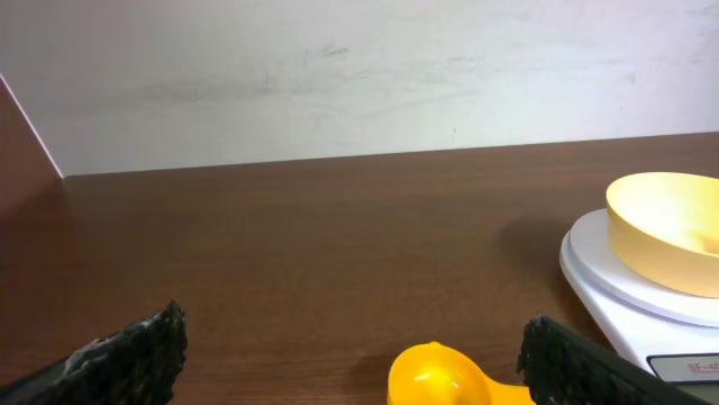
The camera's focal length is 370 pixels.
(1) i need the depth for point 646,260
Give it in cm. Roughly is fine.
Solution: roughly 26cm
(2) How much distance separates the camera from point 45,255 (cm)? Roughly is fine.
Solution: roughly 44cm
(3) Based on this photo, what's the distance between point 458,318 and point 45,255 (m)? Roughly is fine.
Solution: roughly 0.48m
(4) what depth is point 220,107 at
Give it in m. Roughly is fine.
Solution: roughly 0.58m
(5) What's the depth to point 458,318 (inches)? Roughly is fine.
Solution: roughly 12in
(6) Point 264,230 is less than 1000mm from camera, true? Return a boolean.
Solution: true
